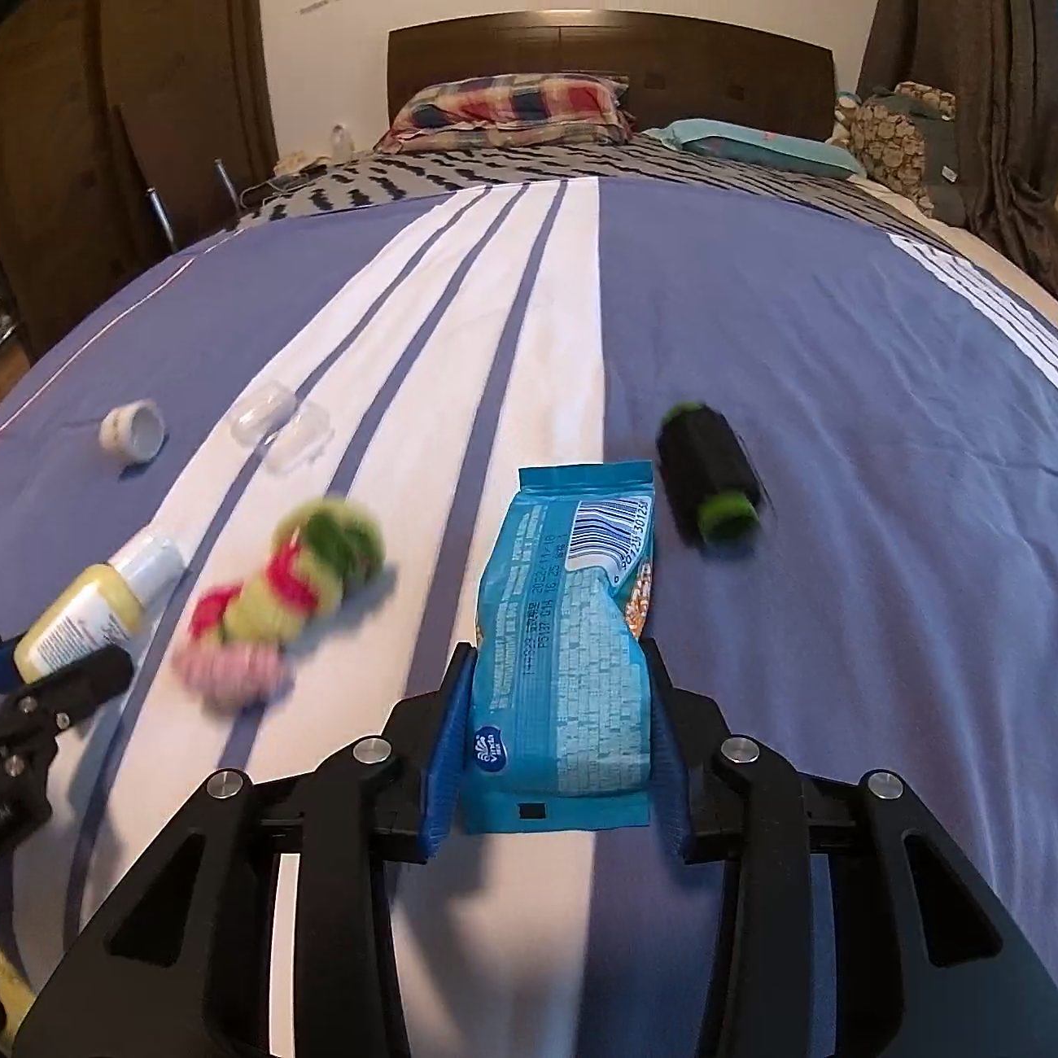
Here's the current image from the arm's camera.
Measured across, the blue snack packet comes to 3.4cm.
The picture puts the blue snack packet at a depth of 10.9cm.
